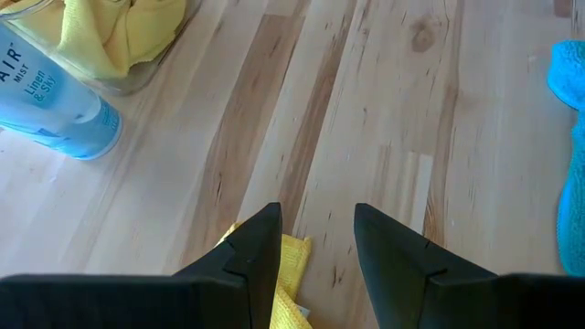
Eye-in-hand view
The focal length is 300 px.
**Question:** Which half of the picture (left or right) would you mask so that the bottle at <53, 110> disappears?
**Answer:** left

**Question:** Is the left half of the image free of the bottle at <53, 110>?
**Answer:** no

